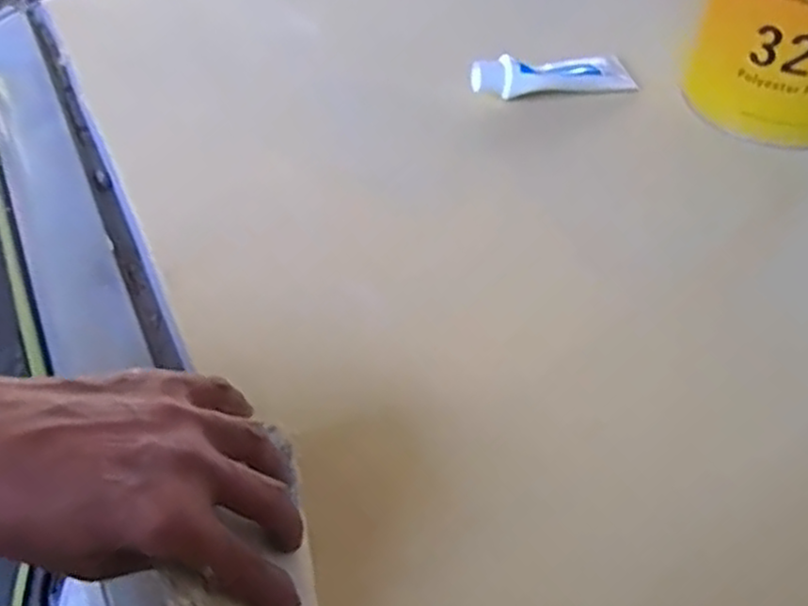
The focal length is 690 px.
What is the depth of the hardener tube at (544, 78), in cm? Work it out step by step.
Edge pixels: (469, 80), (634, 80)
Actual span ≈ 14.3 cm
Span in the image = 634 - 469 = 165 px
Depth = focal length * actual span / span in the image = 690 * 14.3 / 165 = 59.8 cm
